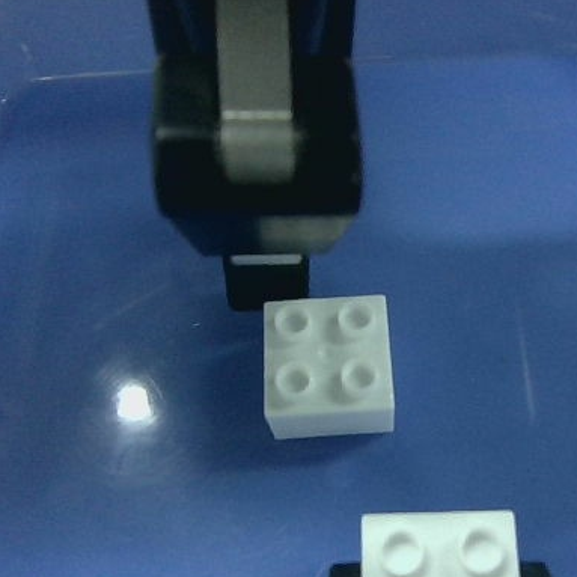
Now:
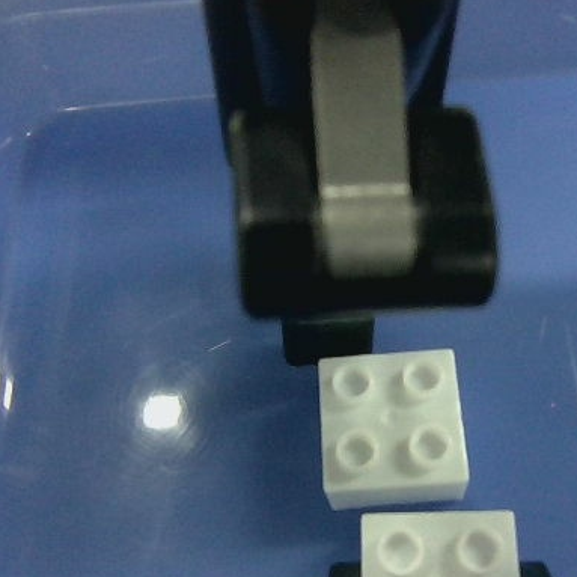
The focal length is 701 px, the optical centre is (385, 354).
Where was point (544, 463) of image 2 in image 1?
[468, 402]
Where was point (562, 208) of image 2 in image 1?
[495, 178]
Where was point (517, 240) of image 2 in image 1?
[453, 206]
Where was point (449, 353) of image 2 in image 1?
[381, 298]
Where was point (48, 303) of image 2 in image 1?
[19, 256]
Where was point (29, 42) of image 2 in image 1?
[4, 16]
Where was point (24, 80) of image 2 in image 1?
[0, 51]
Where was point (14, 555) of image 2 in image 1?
out of view
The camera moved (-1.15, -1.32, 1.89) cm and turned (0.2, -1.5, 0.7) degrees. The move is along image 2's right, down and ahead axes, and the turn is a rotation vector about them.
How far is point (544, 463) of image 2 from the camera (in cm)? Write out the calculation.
Match in image 1: (468, 402)
Lens distortion: small
Without the rotation = (468, 402) rotated by (-0.2, 1.5, -0.7) degrees = (487, 403)
Disparity in y = 403 - 463 = -60 px
Pixels from centre = 403 - 354 = 49 px
Depth = (focal length * move down - pixels from centre * move ahead) / disparity = (701 * (-1.32) - 49 * 1.89) / (-60) = (-925.32 - 92.61) / (-60) = -1017.93 / (-60) = 17.0 cm
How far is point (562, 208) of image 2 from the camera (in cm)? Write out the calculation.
Match in image 1: (495, 178)
Lens distortion: small
Without the rotation = (495, 178) rotated by (-0.2, 1.5, -0.7) degrees = (512, 178)
Disparity in x = 512 - 562 = -50 px
Pixels from centre = 512 - 385 = 127 px
Depth = (focal length * move right - pixels from centre * move ahead) / disparity = (701 * (-1.15) - 127 * 1.89) / (-50) = (-806.15 - 240.03) / (-50) = -1046.18 / (-50) = 20.9 cm
